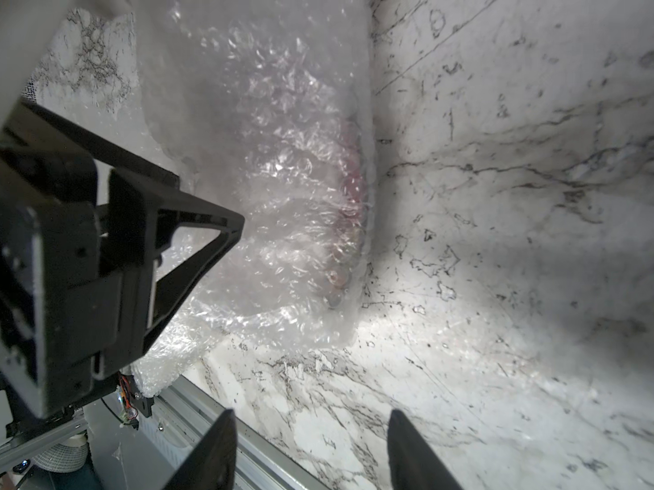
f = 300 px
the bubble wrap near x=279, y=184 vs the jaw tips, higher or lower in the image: higher
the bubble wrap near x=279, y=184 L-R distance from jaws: left: 0.8 inches
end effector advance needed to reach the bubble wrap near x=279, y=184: 3.9 inches
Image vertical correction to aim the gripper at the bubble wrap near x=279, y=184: up
